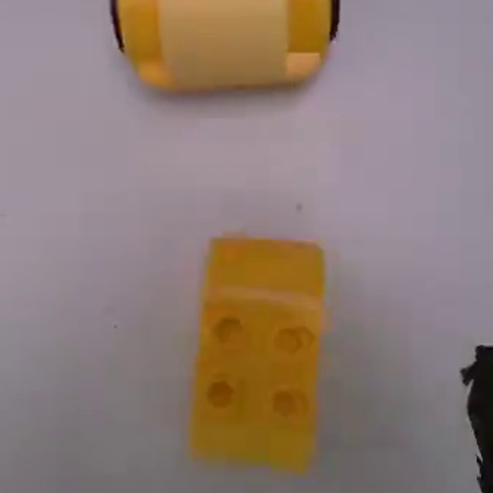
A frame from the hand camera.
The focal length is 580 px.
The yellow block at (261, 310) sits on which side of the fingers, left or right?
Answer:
The yellow block at (261, 310)? right.
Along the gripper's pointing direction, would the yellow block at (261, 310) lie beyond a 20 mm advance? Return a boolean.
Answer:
True
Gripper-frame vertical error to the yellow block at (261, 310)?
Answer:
Shift 23 mm down.
